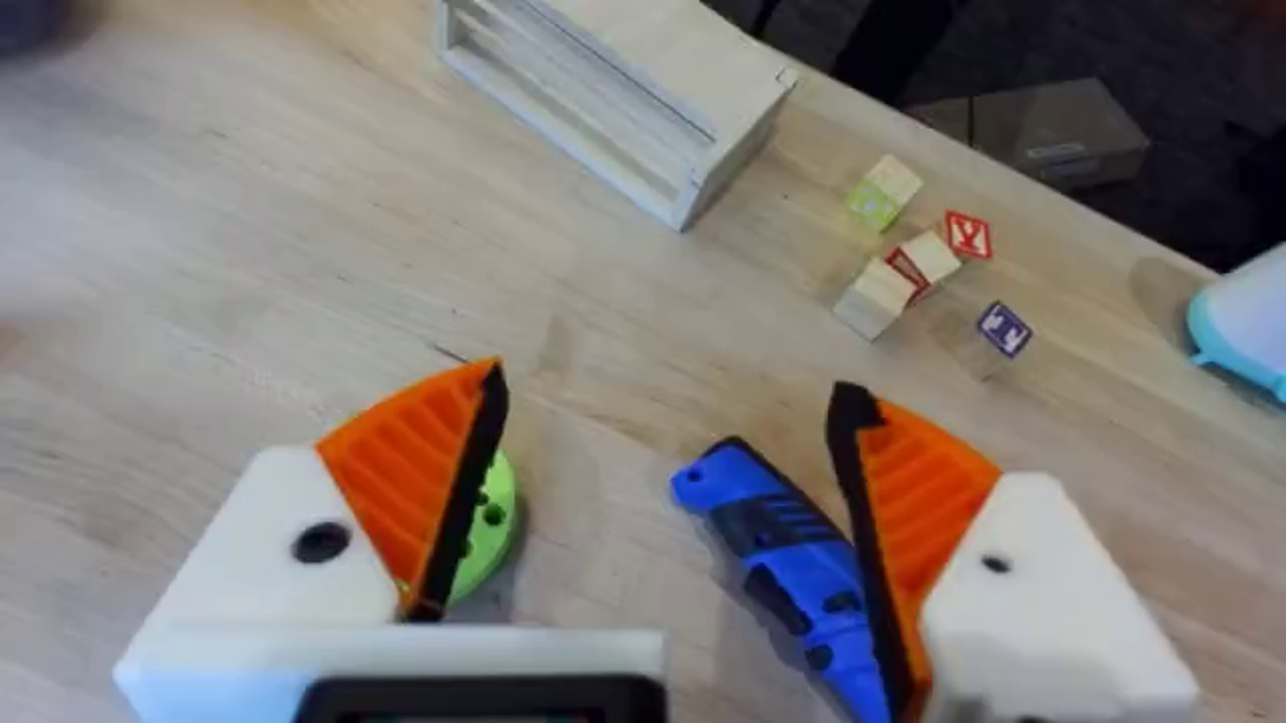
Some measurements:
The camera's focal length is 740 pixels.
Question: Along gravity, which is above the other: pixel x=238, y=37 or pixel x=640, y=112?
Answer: pixel x=640, y=112

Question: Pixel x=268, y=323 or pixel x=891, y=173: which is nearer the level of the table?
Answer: pixel x=268, y=323

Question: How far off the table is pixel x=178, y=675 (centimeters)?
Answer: 24.3

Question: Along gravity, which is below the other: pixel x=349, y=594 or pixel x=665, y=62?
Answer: pixel x=665, y=62

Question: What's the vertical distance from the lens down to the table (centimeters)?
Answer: 34.1

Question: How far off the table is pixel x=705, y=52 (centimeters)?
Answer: 5.2

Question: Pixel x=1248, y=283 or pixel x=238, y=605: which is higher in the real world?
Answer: pixel x=238, y=605

